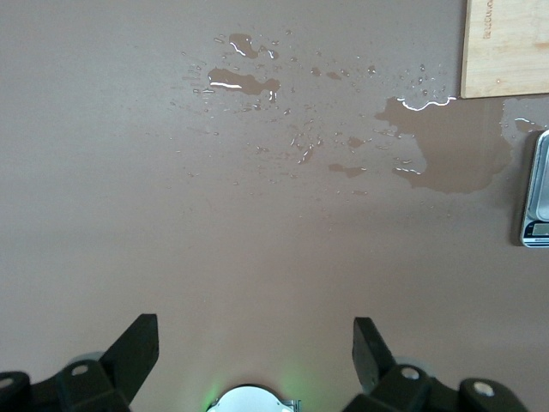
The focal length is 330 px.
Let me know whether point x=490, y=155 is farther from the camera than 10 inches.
yes
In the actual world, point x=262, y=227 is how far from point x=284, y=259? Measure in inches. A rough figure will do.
3 inches
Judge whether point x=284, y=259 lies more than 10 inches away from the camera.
yes
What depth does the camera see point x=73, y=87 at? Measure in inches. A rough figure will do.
22 inches
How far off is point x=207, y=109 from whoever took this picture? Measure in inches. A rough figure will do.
22 inches
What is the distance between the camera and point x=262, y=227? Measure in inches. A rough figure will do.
24 inches
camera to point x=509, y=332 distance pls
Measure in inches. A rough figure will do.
25 inches
